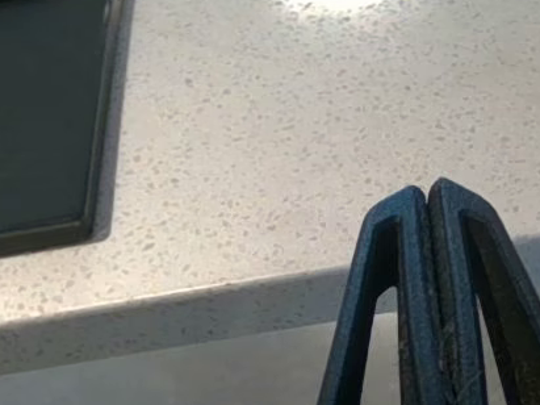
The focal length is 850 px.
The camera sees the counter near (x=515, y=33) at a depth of 44.8 centimetres.
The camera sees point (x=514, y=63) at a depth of 43.1 centimetres.
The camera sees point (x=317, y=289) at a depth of 36.6 centimetres.
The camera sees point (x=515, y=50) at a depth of 43.7 centimetres.
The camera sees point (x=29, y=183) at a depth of 43.3 centimetres.
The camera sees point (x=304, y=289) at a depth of 36.6 centimetres.
